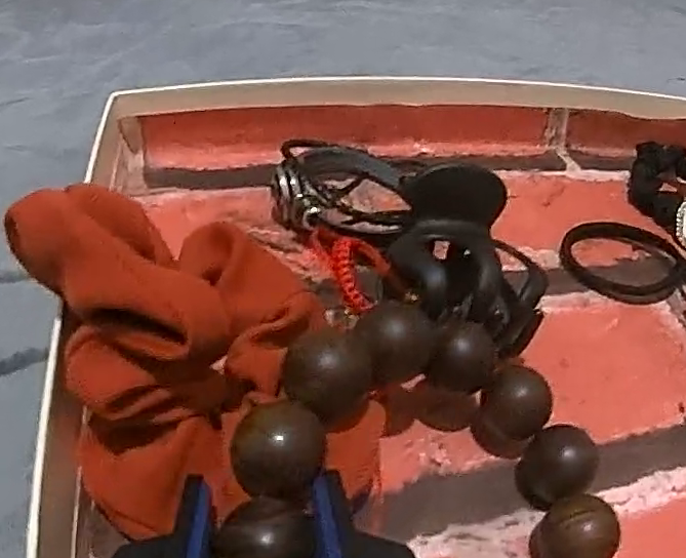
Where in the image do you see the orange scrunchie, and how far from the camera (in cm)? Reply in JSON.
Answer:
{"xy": [173, 351], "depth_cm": 11.8}

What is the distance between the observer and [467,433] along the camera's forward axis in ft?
0.540

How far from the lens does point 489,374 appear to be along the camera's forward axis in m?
0.157

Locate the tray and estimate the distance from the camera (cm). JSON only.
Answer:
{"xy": [357, 136], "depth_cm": 27.6}

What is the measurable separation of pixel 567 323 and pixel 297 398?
11.0 cm

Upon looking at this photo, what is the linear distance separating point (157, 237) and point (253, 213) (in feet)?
0.329

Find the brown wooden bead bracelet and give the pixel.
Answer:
(445,464)

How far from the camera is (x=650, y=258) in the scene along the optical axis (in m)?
0.236

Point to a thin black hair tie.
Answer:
[624,264]

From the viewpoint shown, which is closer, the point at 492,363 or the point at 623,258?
the point at 492,363

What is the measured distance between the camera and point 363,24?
424mm

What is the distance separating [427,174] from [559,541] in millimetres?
106

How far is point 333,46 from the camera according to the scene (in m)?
0.385

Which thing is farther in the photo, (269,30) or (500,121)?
(269,30)

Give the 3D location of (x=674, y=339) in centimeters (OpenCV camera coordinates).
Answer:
(11.8, 1.9, 20.1)

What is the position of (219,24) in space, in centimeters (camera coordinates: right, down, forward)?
(-8.1, -18.0, 41.3)

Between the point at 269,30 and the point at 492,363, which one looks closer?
the point at 492,363

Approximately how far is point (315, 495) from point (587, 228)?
0.578ft

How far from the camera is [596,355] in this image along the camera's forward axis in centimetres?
19.2

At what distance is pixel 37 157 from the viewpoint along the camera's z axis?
0.260 meters

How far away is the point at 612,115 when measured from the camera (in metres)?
0.297
